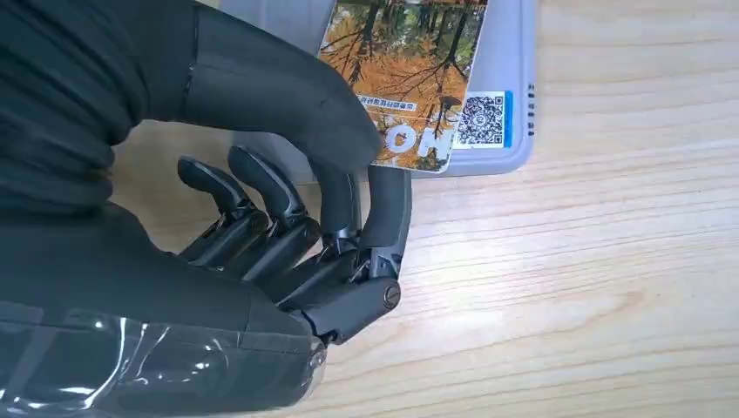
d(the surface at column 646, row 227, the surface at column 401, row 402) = 158 mm.
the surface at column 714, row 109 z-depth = 175 mm.
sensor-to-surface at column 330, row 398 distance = 210 mm.
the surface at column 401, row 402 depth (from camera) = 210 mm.
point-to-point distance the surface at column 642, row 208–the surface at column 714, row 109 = 54 mm.
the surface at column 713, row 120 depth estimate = 176 mm.
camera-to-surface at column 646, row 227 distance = 187 mm.
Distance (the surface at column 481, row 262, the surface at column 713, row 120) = 127 mm.
